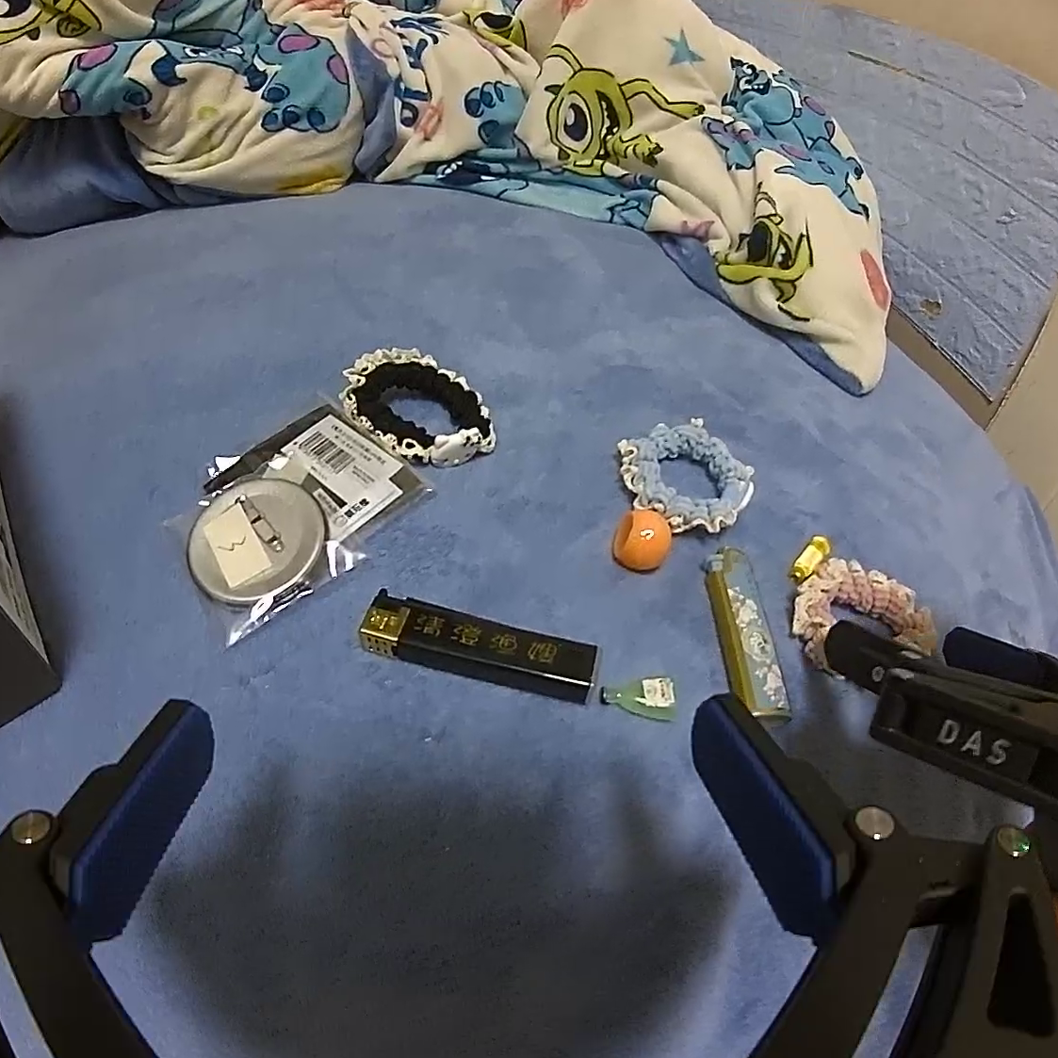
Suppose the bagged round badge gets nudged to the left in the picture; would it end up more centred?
no

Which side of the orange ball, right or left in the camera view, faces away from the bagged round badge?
right

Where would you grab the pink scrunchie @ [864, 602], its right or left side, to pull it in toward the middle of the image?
left

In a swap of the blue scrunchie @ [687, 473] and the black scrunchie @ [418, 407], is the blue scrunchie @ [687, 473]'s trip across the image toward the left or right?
left

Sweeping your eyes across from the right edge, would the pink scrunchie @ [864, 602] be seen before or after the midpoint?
before

